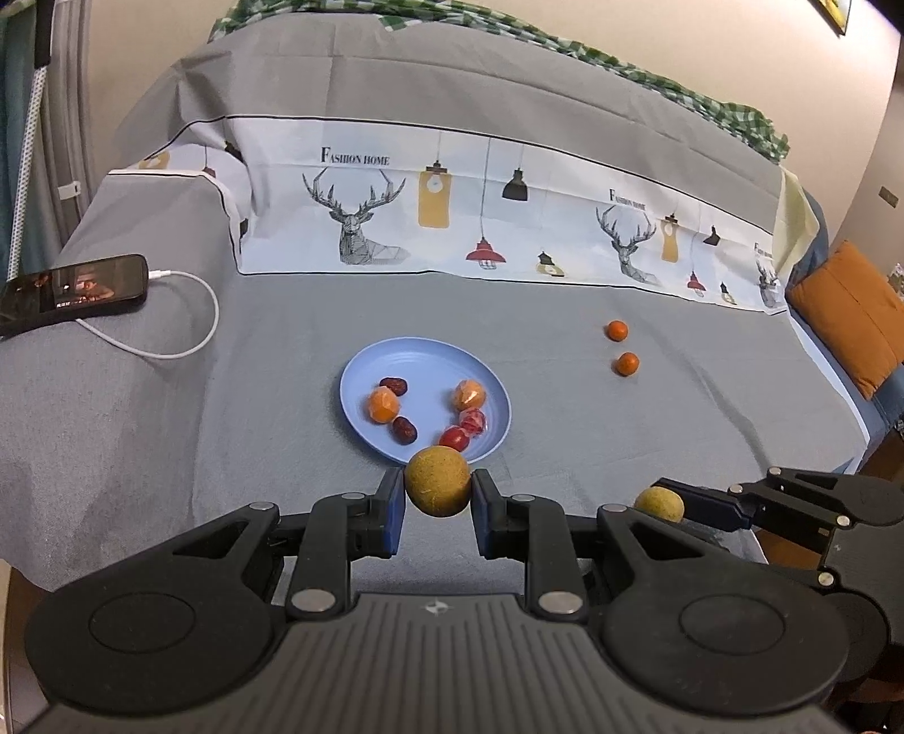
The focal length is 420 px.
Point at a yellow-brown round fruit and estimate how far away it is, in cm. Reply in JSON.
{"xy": [438, 475], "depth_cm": 13.3}
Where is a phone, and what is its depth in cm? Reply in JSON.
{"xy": [108, 286], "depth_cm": 27.3}
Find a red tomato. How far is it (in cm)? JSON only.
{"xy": [456, 434], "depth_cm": 44.1}
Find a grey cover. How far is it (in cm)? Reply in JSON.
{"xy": [120, 452], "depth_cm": 22.7}
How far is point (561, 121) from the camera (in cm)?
71.8
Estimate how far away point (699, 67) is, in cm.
75.0
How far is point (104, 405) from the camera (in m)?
0.231
